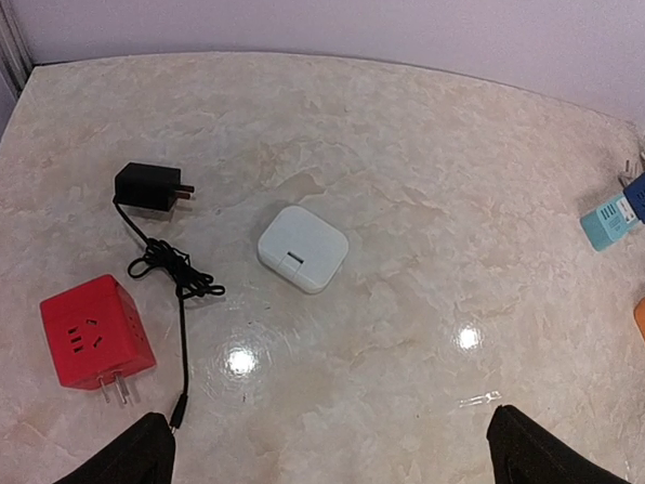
Question: Which way, left or right, is the wrong direction to pan the camera to centre the red plug?
Answer: right

Question: Moving the red plug away from the photo's centre by pulling: which side is the puller on, left or right?
Answer: left

